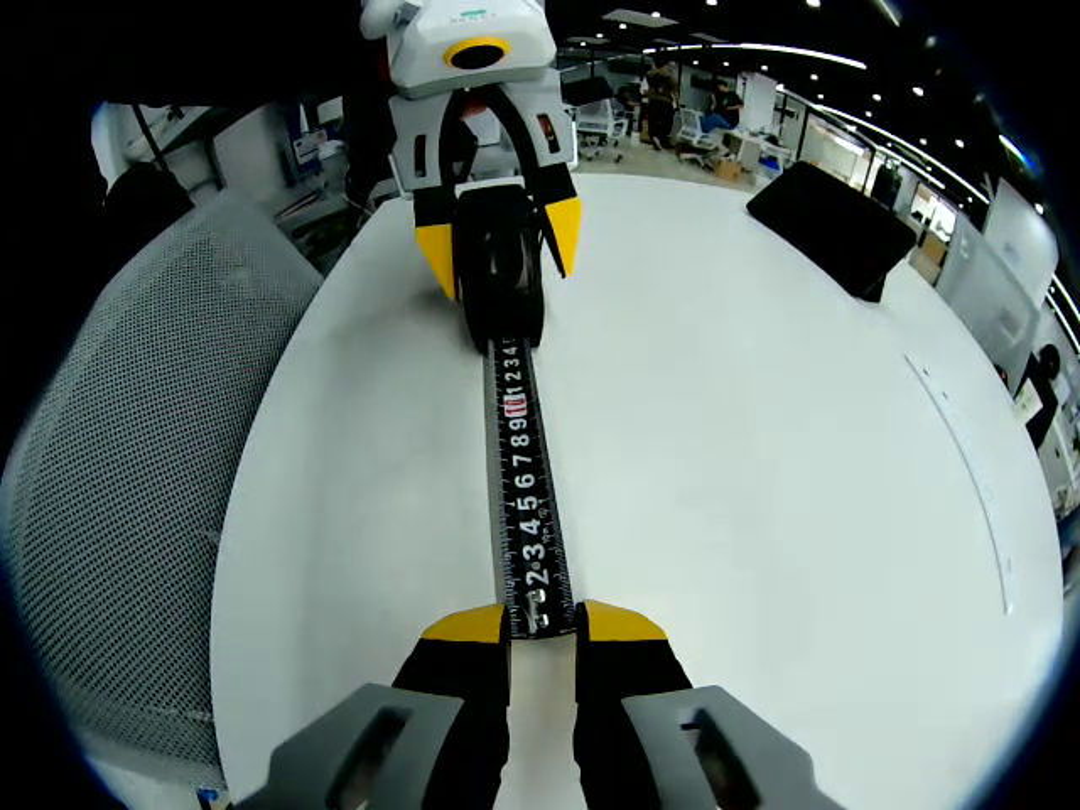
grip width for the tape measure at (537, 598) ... 2.6cm
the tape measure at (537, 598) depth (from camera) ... 11.5cm
